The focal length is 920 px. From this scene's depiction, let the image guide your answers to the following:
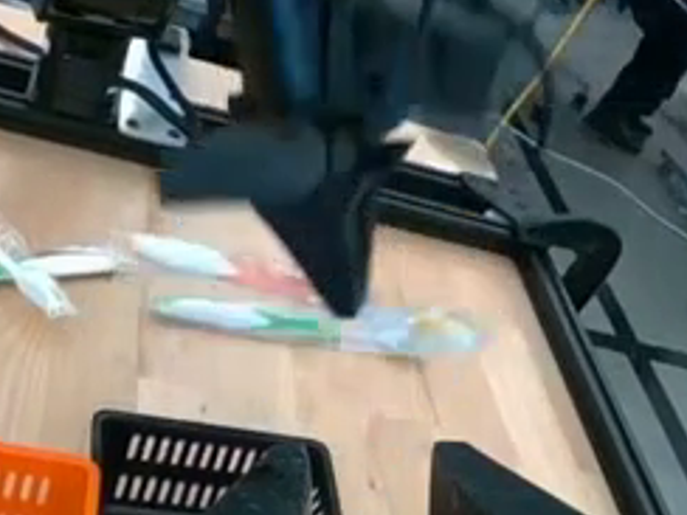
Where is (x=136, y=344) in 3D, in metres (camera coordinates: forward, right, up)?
(0.507, -0.118, -0.050)

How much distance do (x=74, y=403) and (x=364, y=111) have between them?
0.222 metres

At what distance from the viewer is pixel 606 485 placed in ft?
1.874

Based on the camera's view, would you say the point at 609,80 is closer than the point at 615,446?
No

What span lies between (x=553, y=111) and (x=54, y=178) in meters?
3.083

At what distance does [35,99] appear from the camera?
62.0 cm

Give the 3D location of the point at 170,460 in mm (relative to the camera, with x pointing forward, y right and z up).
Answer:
(409, -80, -93)

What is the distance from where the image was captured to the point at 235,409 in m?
0.499

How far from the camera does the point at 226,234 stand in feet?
2.046

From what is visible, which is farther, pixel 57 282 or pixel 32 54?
pixel 32 54

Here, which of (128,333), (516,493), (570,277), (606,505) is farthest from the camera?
(570,277)

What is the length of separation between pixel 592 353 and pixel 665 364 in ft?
6.172

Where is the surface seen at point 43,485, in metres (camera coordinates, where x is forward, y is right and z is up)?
(0.361, -0.124, -0.094)

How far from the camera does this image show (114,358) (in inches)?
19.32

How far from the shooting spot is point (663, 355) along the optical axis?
7.956 ft

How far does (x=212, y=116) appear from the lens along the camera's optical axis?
706 mm

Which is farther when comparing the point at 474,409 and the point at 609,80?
the point at 609,80

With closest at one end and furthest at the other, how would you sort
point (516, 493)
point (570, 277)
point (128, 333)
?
1. point (516, 493)
2. point (128, 333)
3. point (570, 277)

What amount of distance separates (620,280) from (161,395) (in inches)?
92.59

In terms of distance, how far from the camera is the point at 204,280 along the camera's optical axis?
0.577 metres

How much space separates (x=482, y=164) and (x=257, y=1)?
513mm

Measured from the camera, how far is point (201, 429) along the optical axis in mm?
407

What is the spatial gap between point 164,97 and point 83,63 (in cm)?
8.1
